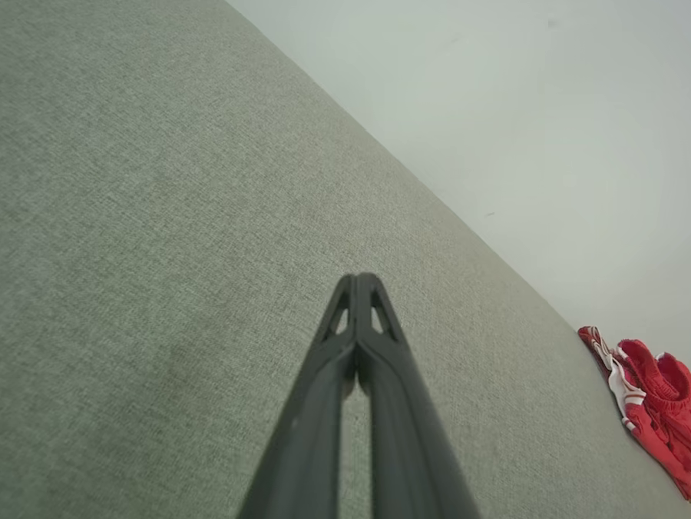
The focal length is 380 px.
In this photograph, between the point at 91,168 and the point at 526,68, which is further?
the point at 526,68

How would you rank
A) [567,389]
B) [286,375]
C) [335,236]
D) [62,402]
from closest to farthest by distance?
1. [62,402]
2. [286,375]
3. [335,236]
4. [567,389]

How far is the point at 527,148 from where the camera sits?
55.8cm

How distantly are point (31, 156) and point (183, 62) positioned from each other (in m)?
0.13

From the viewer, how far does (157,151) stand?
186mm

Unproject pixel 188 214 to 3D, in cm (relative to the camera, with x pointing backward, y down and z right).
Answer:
(-18.0, -2.1, -7.6)

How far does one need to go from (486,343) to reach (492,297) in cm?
7.5

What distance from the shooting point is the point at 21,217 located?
0.442 ft

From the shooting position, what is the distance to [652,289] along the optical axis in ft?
2.20

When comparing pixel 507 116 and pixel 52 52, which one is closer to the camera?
pixel 52 52

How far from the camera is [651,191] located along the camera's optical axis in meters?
0.57

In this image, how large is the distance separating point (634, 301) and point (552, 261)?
193 millimetres

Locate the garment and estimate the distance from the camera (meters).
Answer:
[662,406], 0.450 meters

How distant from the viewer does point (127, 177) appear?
0.17 m

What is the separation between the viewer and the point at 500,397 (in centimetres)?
27.2

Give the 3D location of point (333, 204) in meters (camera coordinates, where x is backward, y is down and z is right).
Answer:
(-0.260, -0.038, -0.009)

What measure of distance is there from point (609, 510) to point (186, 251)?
1.247ft

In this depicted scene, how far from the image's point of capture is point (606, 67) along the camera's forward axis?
1.577 ft
